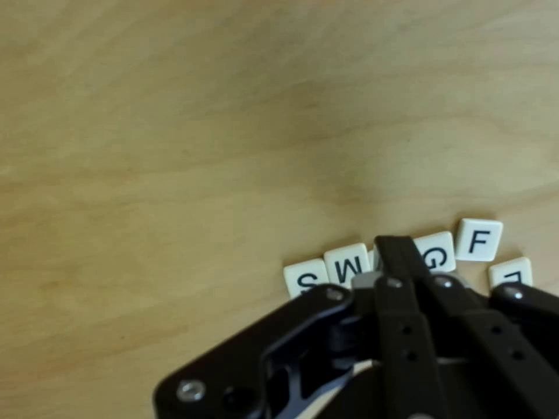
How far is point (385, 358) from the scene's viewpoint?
86mm

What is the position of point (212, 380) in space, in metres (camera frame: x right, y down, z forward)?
(-0.014, 0.035, 0.090)

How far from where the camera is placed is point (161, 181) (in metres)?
0.171

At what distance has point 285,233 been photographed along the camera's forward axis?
0.180 metres

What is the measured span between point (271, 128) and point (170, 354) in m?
0.113

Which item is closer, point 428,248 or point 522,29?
point 522,29

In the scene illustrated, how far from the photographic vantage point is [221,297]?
0.623ft

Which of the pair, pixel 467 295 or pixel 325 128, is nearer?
pixel 467 295

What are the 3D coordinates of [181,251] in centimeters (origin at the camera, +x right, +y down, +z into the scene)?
(-4.0, 1.8, 18.2)

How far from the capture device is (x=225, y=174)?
0.560 feet

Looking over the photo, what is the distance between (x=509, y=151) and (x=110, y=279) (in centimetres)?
17.5

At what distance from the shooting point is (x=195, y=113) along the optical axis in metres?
0.162

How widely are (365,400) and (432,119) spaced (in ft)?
0.388

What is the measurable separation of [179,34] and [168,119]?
3.0 centimetres

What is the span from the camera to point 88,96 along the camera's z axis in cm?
16.0

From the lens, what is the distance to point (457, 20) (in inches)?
6.00

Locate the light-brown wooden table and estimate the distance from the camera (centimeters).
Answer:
(177, 145), 16.6 centimeters

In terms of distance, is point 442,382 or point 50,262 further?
point 50,262
